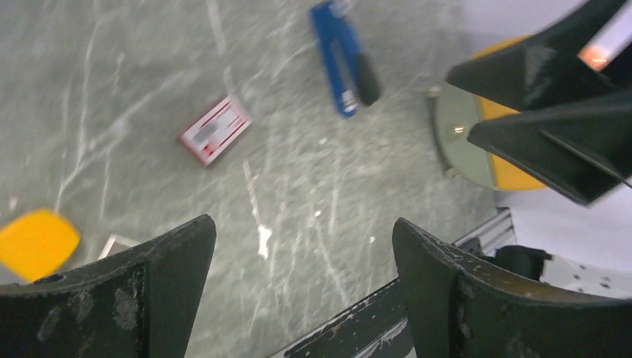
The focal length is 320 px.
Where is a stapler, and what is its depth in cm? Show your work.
Location: (344, 58)
Edge pixels: (322, 62), (362, 51)
Span in the image = √((362 − 322)² + (62 − 51)²) = 41 px
Physical span ≈ 5.7 cm
Depth = focal length × physical span / span in the image = 320 × 5.7 / 41 = 44.5 cm
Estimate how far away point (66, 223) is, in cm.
23.8
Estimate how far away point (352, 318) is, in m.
0.429
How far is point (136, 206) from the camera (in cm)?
28.4
